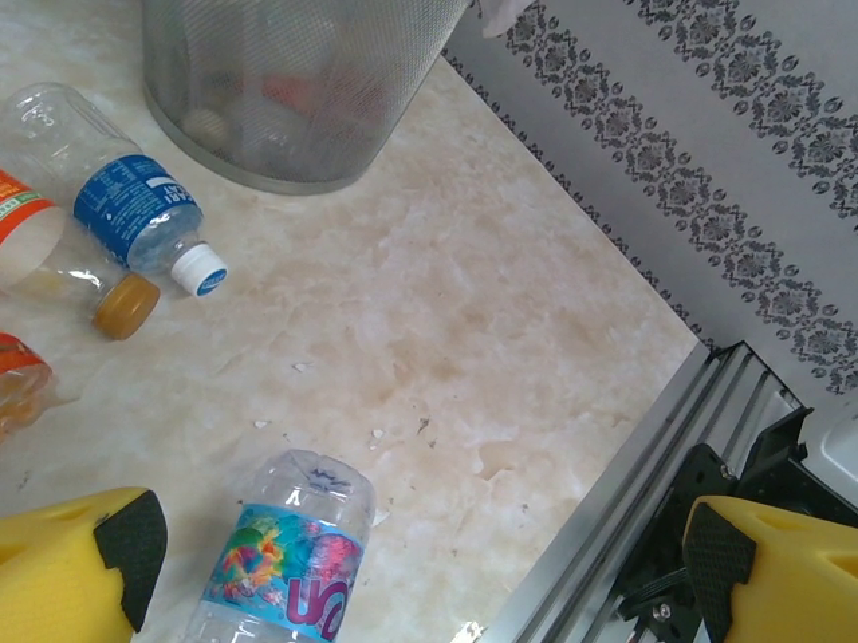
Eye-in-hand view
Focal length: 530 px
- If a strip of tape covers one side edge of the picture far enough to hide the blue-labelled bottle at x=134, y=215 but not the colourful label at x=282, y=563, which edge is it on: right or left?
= left
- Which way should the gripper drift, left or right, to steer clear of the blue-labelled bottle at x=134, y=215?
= right
